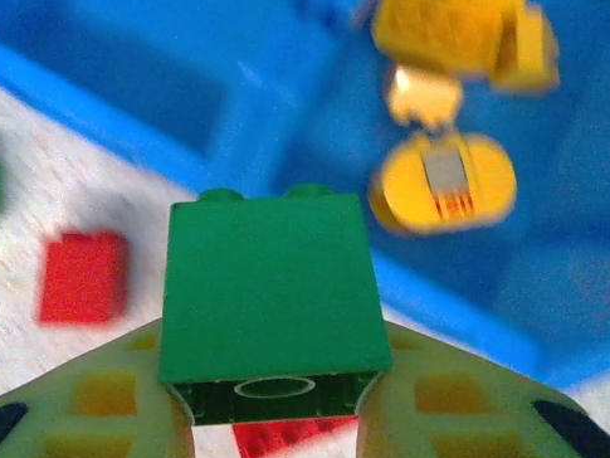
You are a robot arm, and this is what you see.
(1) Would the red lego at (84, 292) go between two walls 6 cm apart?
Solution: yes
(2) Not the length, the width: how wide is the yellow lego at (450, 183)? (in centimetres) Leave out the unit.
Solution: 4.4
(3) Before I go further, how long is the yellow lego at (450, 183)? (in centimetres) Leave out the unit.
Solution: 6.6
